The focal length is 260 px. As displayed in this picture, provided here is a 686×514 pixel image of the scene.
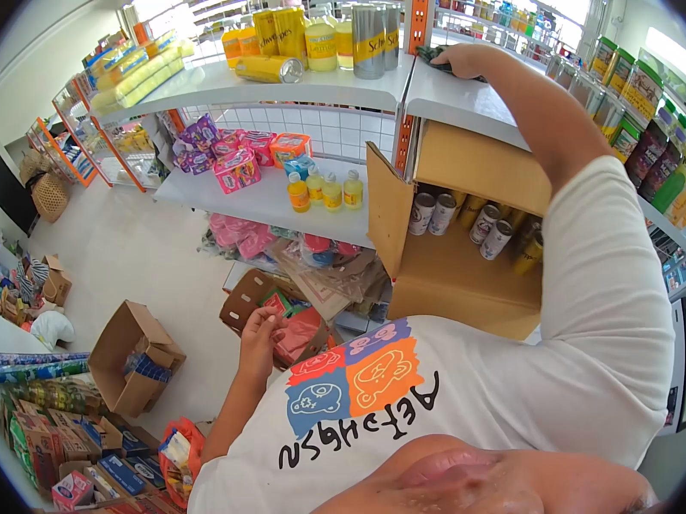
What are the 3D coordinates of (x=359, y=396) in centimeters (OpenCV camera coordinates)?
(1.6, 13.8, 23.4)

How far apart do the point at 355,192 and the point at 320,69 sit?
1.099 ft

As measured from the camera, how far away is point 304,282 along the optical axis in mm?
933

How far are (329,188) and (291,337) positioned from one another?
25.69 inches

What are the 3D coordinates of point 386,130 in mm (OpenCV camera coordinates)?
(122, -358, 676)

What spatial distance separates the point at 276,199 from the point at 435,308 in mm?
563

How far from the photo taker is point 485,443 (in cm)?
11.9

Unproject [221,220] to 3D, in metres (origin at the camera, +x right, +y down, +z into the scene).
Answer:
(-0.504, -0.149, 1.002)

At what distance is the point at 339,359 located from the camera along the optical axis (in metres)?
0.297

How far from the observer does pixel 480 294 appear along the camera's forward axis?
66.5cm

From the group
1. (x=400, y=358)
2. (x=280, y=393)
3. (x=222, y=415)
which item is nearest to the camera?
(x=400, y=358)

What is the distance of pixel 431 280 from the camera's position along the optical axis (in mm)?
644

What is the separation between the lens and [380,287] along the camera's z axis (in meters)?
0.962

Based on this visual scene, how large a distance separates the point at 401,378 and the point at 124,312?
5.501ft

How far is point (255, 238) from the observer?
41.81 inches

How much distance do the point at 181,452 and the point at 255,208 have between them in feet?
3.381

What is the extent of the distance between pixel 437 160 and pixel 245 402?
480mm

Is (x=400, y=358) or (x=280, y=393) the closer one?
(x=400, y=358)

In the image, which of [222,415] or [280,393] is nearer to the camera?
[280,393]

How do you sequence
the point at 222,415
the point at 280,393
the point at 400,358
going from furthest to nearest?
1. the point at 222,415
2. the point at 280,393
3. the point at 400,358

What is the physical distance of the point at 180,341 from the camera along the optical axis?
1.482m

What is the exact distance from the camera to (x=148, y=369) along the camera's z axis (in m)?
1.000
